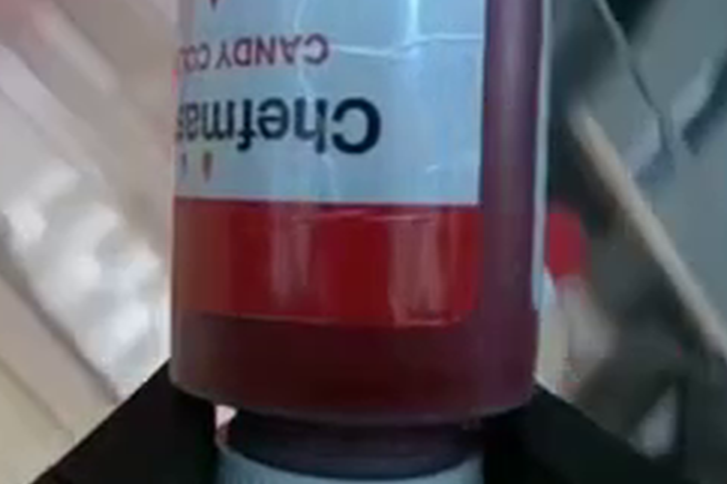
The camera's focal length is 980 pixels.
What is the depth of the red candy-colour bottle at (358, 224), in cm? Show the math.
True span ≈ 3.1 cm
Edge pixels: (176, 221), (536, 227)
Apparent span = sqrt((536 - 176)^2 + (227 - 221)^2) = 360 px
Depth = focal length * true span / apparent span = 980 * 3.1 / 360 = 8.4 cm
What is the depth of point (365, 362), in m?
0.08
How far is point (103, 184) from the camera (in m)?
0.30
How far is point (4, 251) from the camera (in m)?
0.28
